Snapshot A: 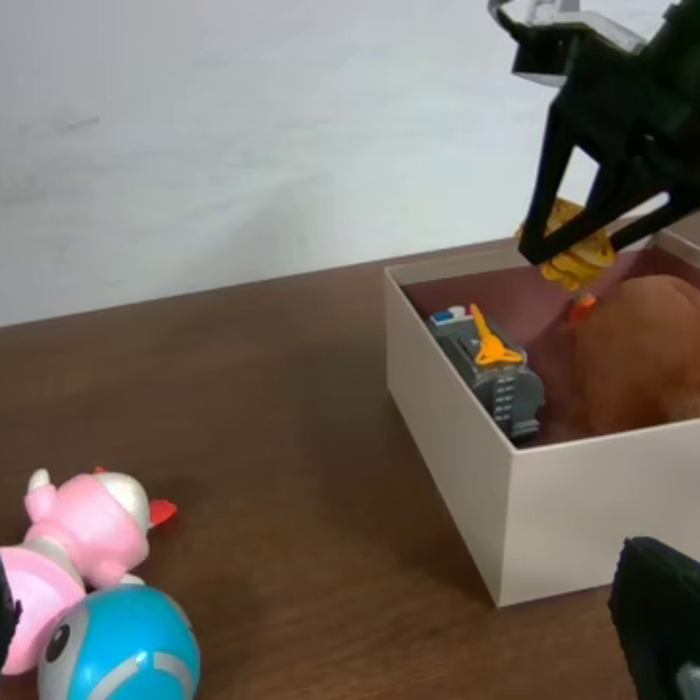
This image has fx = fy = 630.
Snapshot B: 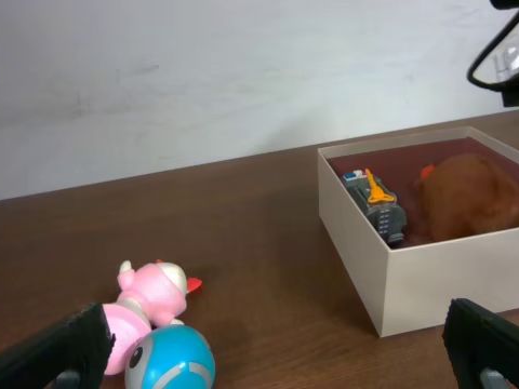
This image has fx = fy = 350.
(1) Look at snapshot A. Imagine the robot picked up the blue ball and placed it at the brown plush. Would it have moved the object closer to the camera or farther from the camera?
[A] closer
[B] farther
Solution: B
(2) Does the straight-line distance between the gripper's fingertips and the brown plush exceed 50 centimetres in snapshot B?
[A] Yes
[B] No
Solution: B
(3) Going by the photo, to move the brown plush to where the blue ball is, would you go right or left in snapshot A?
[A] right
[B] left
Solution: B
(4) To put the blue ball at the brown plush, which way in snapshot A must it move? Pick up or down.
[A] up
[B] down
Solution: A
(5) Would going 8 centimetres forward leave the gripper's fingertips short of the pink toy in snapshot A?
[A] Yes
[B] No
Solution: A
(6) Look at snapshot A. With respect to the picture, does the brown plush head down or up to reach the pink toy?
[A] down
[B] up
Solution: A
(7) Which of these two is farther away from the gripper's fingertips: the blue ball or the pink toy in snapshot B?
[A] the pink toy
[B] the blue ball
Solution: A
